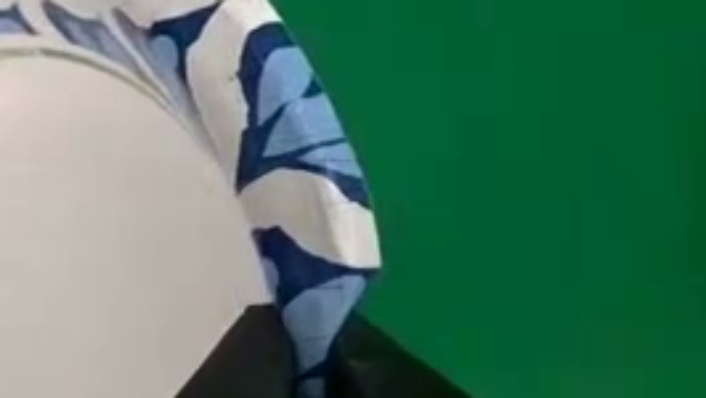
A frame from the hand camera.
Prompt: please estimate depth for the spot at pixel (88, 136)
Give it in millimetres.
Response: Estimated at 134 millimetres.

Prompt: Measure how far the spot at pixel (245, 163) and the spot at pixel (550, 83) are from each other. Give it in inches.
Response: The distance is about 5.6 inches.

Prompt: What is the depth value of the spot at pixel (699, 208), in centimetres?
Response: I'd say 22.6 centimetres.

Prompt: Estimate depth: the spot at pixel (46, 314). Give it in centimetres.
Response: About 14.0 centimetres.

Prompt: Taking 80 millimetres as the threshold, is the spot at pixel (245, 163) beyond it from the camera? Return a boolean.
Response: True

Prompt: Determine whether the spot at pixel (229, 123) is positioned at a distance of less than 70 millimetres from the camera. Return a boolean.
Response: False

